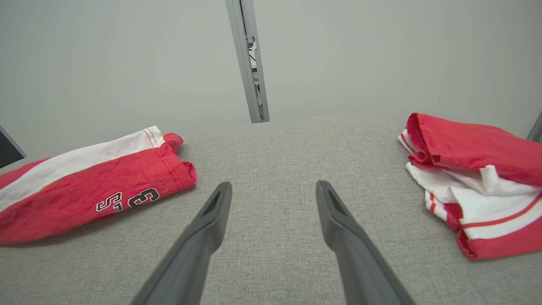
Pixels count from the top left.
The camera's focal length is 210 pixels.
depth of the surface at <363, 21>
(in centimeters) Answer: About 52.8 cm
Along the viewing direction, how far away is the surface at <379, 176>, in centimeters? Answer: About 23.8 cm
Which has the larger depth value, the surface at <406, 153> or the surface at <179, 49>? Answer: The surface at <179, 49>
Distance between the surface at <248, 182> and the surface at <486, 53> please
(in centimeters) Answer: About 74.1 cm
